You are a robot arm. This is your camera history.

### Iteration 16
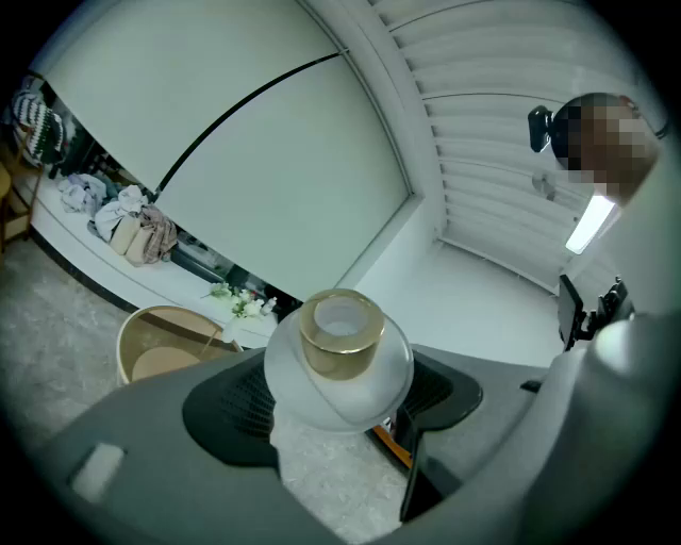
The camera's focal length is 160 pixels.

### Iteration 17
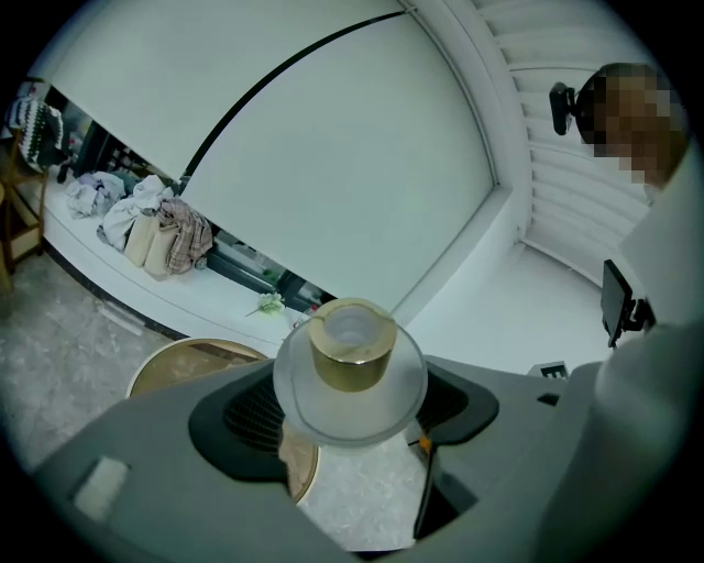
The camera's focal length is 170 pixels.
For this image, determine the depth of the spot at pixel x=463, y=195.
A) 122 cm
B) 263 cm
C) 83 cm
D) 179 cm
A

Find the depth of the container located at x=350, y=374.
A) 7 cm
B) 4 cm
A

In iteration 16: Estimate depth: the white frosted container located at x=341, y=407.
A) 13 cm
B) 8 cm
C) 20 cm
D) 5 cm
D

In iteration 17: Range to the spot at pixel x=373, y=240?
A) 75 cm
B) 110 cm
B

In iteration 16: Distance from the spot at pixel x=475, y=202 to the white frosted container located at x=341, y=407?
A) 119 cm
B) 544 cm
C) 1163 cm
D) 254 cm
D

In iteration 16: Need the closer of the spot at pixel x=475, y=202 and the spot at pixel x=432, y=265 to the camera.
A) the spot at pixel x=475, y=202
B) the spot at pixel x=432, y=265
A

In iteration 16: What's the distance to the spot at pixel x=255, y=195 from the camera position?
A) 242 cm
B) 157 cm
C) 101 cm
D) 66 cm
C

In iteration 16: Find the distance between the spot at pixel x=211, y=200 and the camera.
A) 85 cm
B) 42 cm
A

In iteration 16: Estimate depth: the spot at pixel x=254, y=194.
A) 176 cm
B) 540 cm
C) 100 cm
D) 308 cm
C

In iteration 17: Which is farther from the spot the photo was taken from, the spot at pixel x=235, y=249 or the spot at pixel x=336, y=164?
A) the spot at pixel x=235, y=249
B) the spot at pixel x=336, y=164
A

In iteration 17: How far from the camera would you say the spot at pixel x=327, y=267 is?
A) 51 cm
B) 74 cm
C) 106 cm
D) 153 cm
C

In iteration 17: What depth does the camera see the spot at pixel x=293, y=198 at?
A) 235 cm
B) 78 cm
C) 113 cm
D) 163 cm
B

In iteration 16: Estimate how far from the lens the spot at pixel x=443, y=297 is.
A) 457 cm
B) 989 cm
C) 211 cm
C

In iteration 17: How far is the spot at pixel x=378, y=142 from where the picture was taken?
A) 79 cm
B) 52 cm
A

